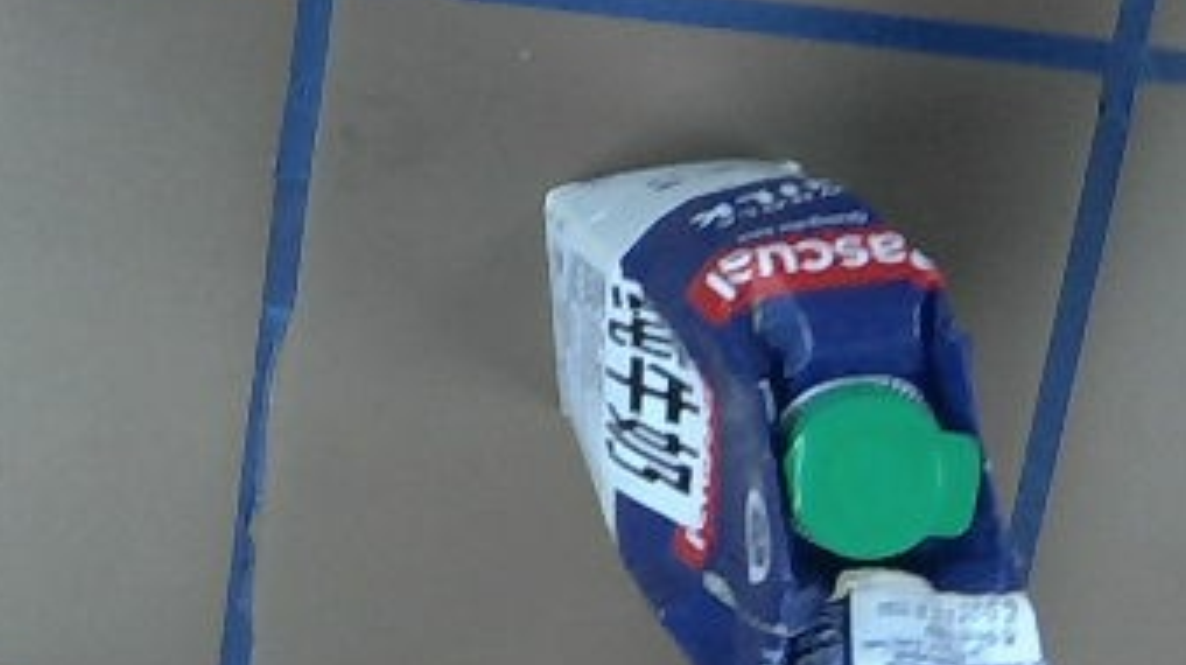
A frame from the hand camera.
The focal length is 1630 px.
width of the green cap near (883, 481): 3.5 centimeters
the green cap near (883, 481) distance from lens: 29.8 centimeters
